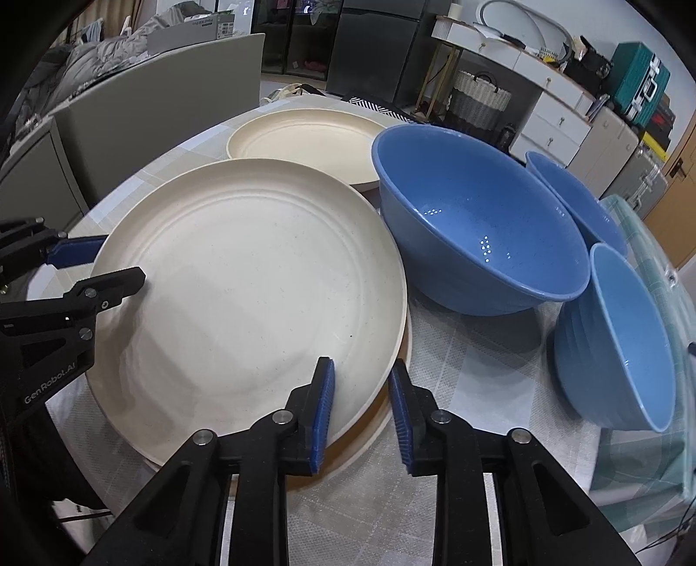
From the camera, how far is the point at (418,226)?
12.0 cm
Any big blue bowl in view?
yes
camera to the large cream plate at pixel (244,283) distance pls
15.7 cm
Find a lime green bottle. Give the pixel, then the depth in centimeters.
not in view
